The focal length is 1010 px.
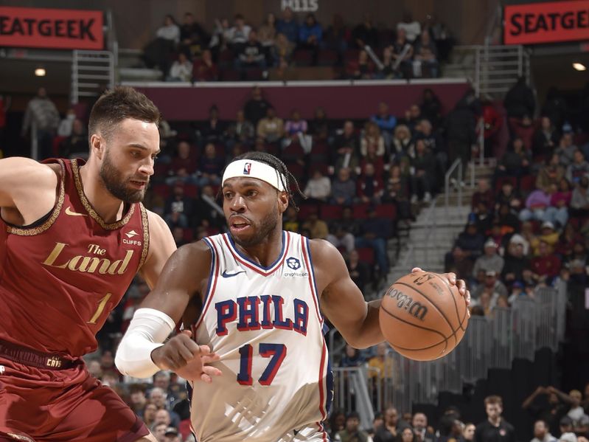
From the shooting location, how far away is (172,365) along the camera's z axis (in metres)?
4.00

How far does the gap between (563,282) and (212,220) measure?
20.0ft

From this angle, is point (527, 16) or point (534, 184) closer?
point (534, 184)

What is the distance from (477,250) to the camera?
1645 cm

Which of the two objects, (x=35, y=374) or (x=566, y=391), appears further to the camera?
(x=566, y=391)

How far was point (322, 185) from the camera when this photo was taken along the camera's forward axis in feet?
59.9

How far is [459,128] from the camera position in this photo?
19.1 metres

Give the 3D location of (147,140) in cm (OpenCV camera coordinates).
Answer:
(-72, -39, 494)

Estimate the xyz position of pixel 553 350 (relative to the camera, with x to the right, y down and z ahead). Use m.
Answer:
(3.76, 1.89, 14.69)

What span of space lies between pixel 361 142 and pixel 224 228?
3.60 metres

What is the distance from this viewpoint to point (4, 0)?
23440 millimetres

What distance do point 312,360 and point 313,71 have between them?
60.7 ft

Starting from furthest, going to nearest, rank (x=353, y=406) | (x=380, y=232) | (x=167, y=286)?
(x=380, y=232), (x=353, y=406), (x=167, y=286)

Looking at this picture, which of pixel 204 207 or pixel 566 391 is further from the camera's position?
pixel 204 207

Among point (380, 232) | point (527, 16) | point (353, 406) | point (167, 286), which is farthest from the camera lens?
point (527, 16)

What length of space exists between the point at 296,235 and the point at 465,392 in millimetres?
9395

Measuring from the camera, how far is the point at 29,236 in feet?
15.8

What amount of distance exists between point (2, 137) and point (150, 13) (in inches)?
188

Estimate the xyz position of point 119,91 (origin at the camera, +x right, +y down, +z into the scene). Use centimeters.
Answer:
(-88, -65, 507)

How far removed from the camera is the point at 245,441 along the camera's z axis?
4719mm

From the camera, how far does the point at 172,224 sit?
1724 cm

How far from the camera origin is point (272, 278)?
193 inches

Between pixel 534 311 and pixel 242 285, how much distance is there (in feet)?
33.8
